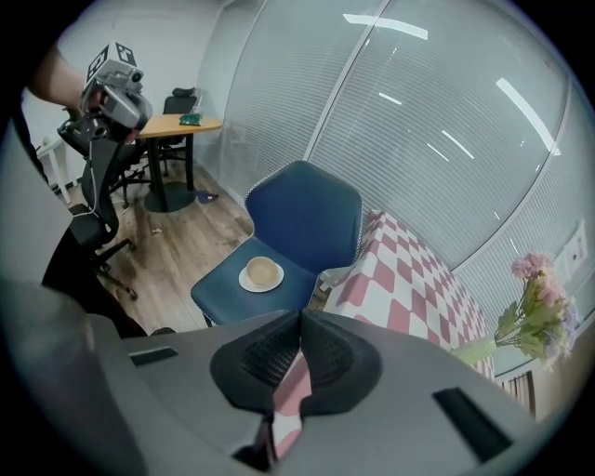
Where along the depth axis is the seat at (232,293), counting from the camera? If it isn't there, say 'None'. 18.2 inches.
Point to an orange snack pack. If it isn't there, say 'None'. None
